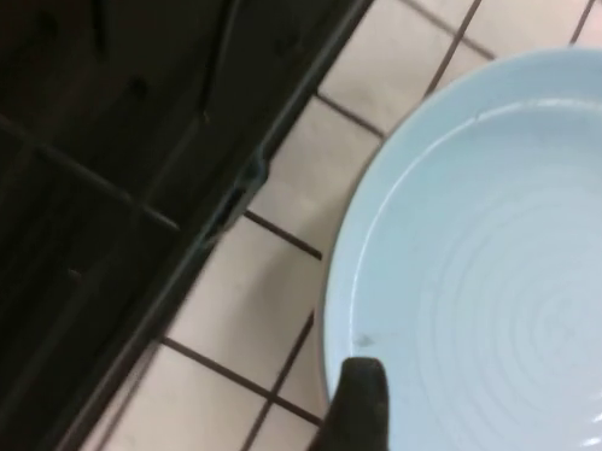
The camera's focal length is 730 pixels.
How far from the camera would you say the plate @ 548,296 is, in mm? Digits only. 266
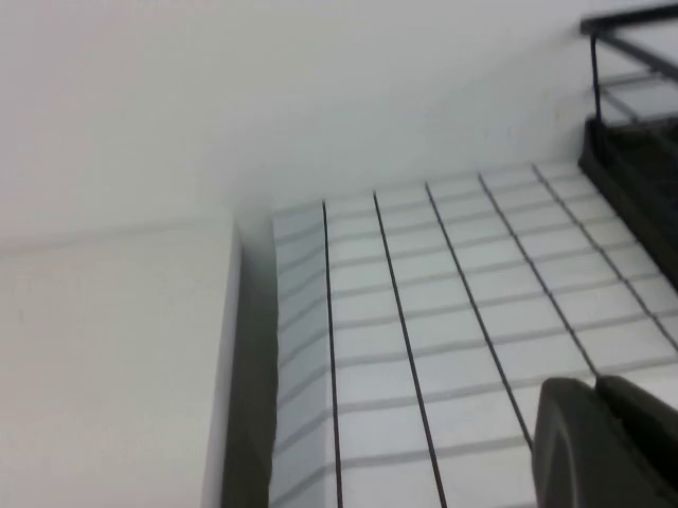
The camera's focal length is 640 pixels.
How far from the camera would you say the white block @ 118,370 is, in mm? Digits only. 461
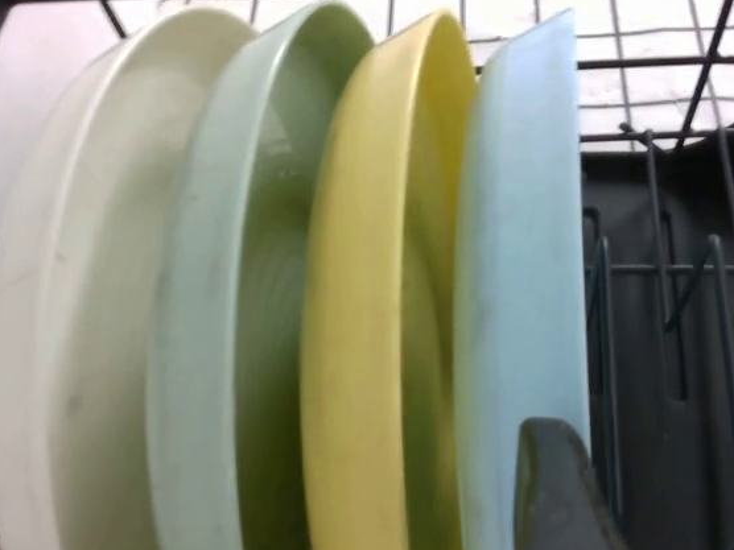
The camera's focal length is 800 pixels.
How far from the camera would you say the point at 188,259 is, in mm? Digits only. 112
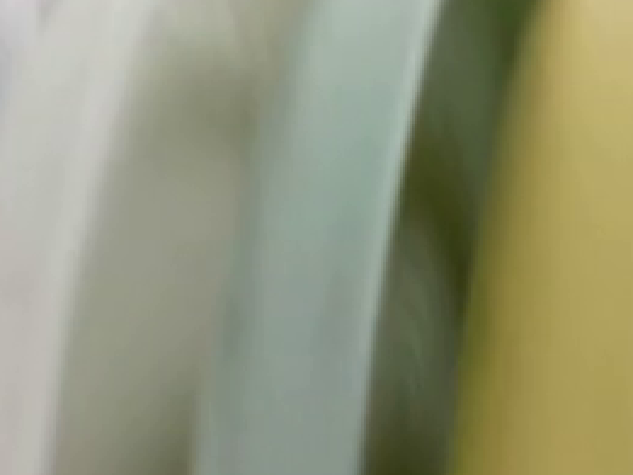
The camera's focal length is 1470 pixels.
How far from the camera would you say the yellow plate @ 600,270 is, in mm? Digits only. 126
